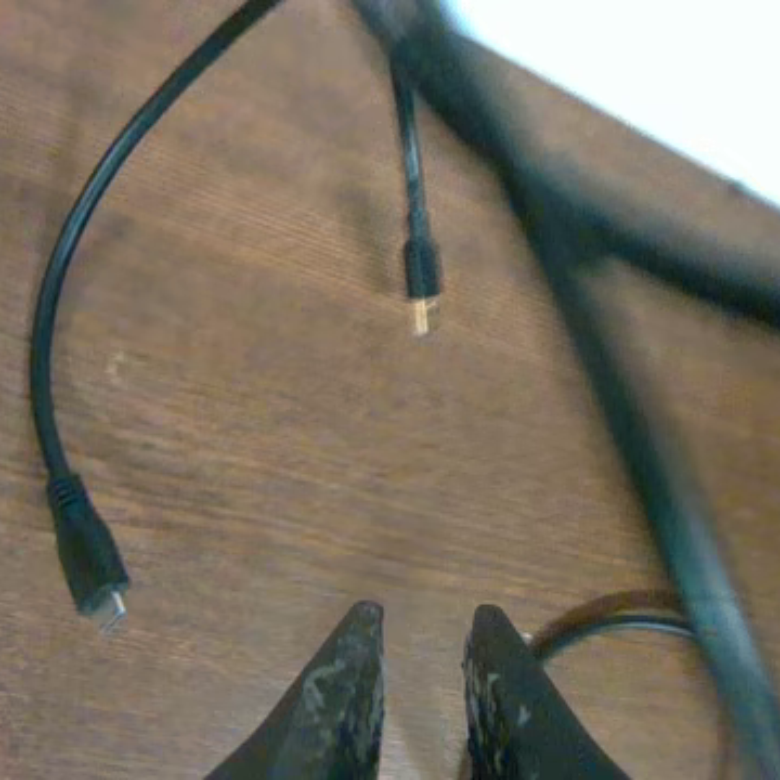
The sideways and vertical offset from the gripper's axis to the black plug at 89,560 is 103 mm to the left and 64 mm down.
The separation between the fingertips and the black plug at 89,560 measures 153 mm.
